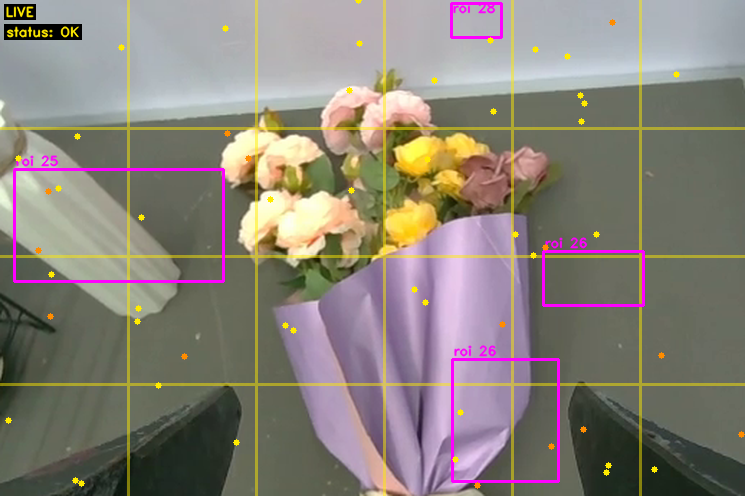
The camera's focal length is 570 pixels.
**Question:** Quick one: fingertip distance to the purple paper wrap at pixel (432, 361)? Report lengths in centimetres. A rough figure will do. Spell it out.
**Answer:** twenty-eight centimetres

